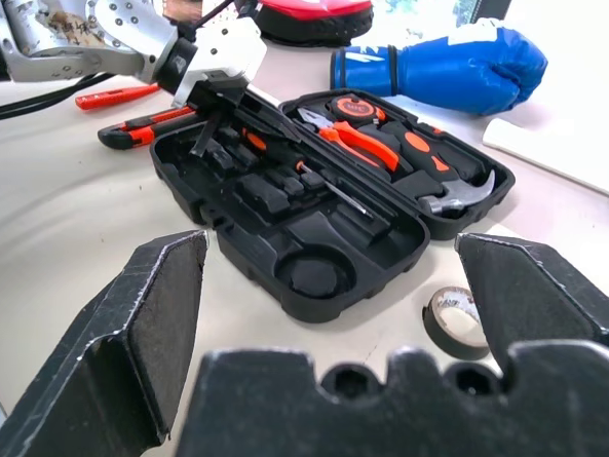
The depth at the small hammer near (457, 196) is 35.0 cm.
The slim screwdriver near (348, 199) lies at roughly 33.3 cm from the camera.
Out of point (280, 250) and point (490, 229), the one further from the camera is point (490, 229).
Taking depth into account, the slim screwdriver near (348, 199) and point (516, 71) are 29.2 cm apart.
Looking through the camera, point (283, 188) is about 33.9 cm away.
